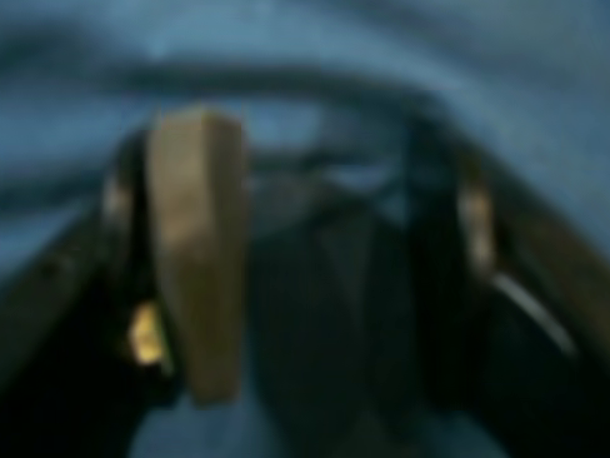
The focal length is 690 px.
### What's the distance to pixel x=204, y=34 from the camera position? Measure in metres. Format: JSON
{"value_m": 0.116}

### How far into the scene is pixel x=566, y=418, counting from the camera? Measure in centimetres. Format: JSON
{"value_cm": 7.1}

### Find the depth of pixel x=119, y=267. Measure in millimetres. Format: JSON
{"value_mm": 85}

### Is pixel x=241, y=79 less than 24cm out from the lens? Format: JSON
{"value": true}

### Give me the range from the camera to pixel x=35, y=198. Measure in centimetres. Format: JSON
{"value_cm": 11.8}

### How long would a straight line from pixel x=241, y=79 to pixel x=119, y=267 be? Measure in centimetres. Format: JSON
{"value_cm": 4.3}

